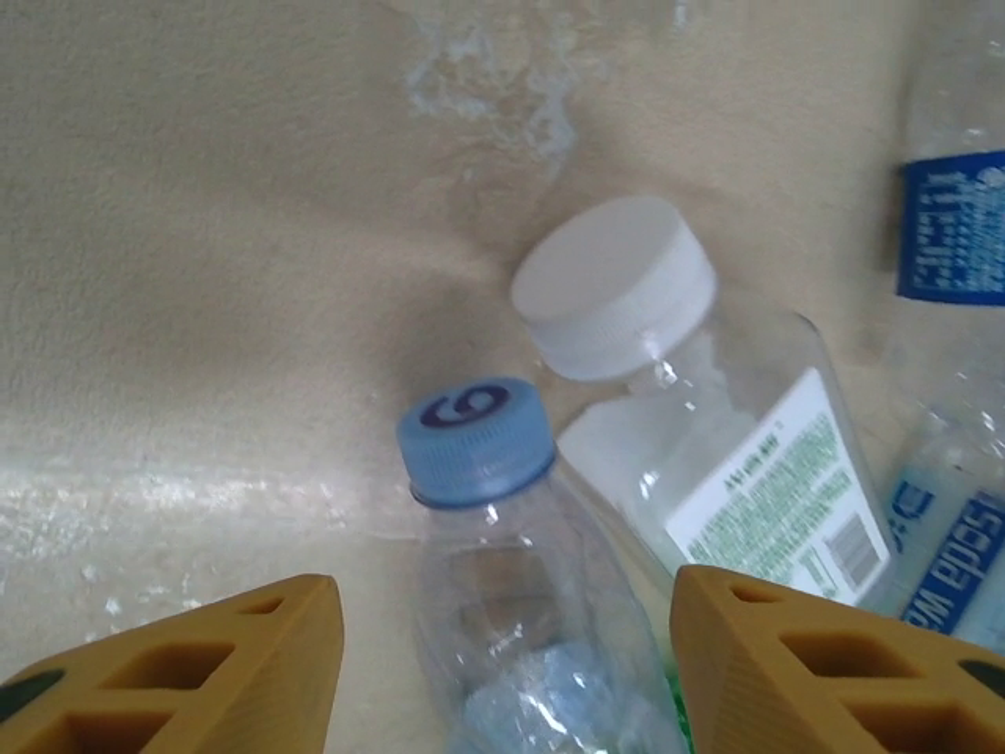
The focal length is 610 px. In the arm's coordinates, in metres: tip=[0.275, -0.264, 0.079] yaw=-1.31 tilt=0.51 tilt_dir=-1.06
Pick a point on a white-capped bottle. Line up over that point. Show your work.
White-capped bottle: pixel (707, 424)
Spot straight below the gripper: (422, 499)
Error right in the image ≈ 0.068 m
Error up in the image ≈ 0.006 m
Image right, in the arm's axes = (cos(yaw), sin(yaw)) = (cos(-1.31), sin(-1.31)) = (0.258, -0.966)
Image up, in the arm's axes = (-sin(yaw), cos(yaw)) = (0.966, 0.258)
Move = error right × image right + error up × image up = 0.068 × (0.258, -0.966) + 0.006 × (0.966, 0.258) = (0.023, -0.064) m
Target = tip + move = (0.275, -0.264) + (0.023, -0.064) = (0.298, -0.328) m
Length of the move = √(0.023² + (-0.064)²) = 0.068 m
Lined up before moving (within 0.02 m)? 0.068 ≥ 0.02, so no
